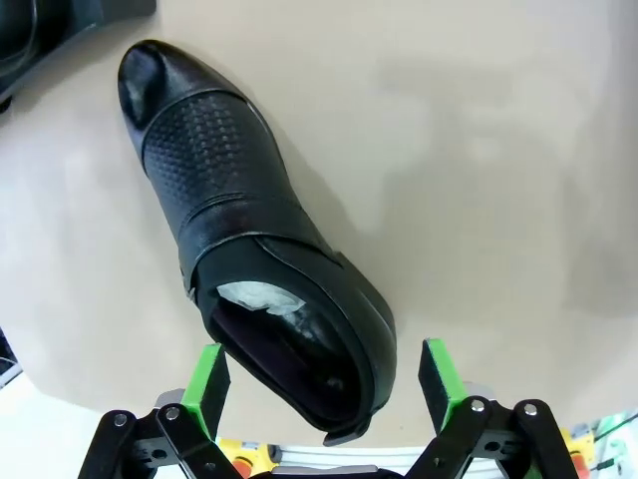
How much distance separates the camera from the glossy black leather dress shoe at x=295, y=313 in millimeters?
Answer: 186 millimeters
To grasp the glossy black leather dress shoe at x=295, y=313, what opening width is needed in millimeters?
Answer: 71 millimeters
